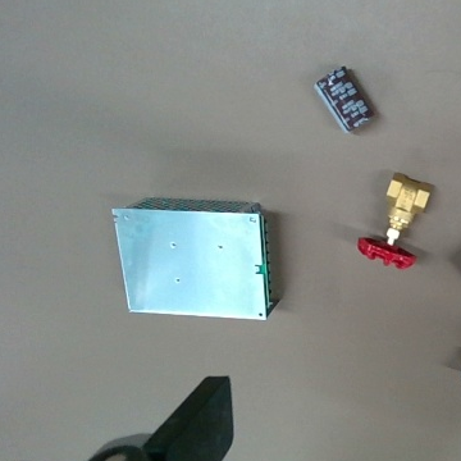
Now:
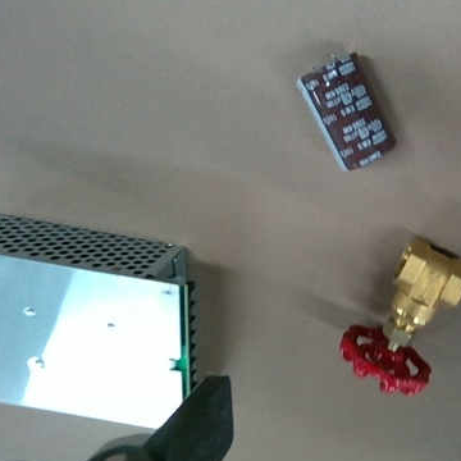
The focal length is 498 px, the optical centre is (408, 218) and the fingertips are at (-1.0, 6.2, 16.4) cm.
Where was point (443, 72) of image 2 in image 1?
[397, 71]
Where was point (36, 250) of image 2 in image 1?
[174, 208]
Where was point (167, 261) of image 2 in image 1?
[249, 207]
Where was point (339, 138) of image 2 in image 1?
[341, 112]
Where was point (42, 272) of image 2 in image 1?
[180, 217]
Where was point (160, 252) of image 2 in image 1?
[244, 205]
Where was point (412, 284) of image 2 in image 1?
[396, 198]
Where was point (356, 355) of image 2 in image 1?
[366, 246]
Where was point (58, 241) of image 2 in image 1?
[185, 204]
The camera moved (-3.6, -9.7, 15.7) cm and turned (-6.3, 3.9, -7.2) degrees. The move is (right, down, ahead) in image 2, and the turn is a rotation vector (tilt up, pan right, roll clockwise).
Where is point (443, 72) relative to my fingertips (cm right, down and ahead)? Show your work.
Match in image 1: (397, 71)
Lens distortion: small
With the camera's turn undone = (397, 71) rotated by (6.3, -3.9, 7.2) degrees = (385, 6)
Disparity in y = 6 - 72 = -66 px
Pixels from centre = 6 - 218 = -212 px
Depth = (focal length * move down - pixels from centre * move ahead) / disparity = (498 * (-9.7) - (-212) * 15.7) / (-66) = (-4830.6 - (-3328.4)) / (-66) = -1502.2 / (-66) = 22.8 cm
Right of the camera = (x - centre x) * depth / focal length = (443 - 408) * 22.8 / 498 = 1.6 cm
Down from the camera = (y - centre y) * depth / focal length = (72 - 218) * 22.8 / 498 = -6.7 cm
From the fingertips = (right, down, depth) - fingertips = (1.6, -6.7, 22.8) - (-1.0, 6.2, 16.4) = (2.6, -12.9, 6.4) cm
Between the fingers? no
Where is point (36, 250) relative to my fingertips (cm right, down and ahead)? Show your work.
Match in image 1: (174, 208)
Lens distortion: small
With the camera's turn undone = (174, 208) rotated by (6.3, -3.9, 7.2) degrees = (135, 119)
Disparity in y = 119 - 250 = -131 px
Pixels from centre = 119 - 218 = -99 px
Depth = (focal length * move down - pixels from centre * move ahead) / disparity = (498 * (-9.7) - (-99) * 15.7) / (-131) = (-4830.6 - (-1554.3)) / (-131) = -3276.3 / (-131) = 25.0 cm
Right of the camera ~ -18.9 cm
Down from the camera ~ 1.6 cm
From the fingertips = (right, down, depth) - fingertips = (-18.9, 1.6, 25.0) - (-1.0, 6.2, 16.4) = (-17.9, -4.6, 8.6) cm
Between the fingers? no
